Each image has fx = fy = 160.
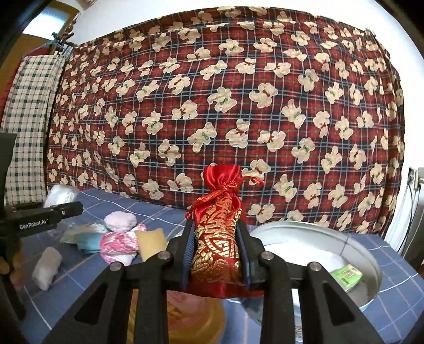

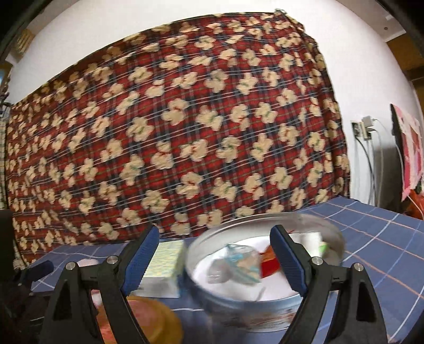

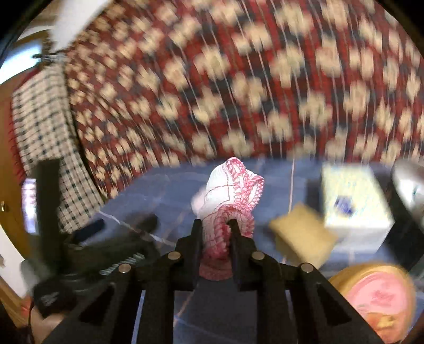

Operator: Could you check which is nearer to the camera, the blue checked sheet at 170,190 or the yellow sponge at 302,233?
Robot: Should be the yellow sponge.
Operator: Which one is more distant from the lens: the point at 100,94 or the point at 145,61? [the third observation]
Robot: That would be the point at 100,94.
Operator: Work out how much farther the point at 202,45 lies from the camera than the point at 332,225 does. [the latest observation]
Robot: by 130 mm
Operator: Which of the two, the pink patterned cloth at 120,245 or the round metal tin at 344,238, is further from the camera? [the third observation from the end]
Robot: The round metal tin.
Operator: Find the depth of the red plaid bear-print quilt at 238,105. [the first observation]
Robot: Looks like 386 mm.
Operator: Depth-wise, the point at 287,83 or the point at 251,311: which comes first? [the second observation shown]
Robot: The point at 251,311 is in front.
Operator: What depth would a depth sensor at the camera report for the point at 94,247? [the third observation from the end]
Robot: 214 mm.
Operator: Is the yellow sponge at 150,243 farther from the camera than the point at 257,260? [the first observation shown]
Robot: Yes.
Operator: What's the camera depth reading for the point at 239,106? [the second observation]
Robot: It's roughly 441 mm from the lens.
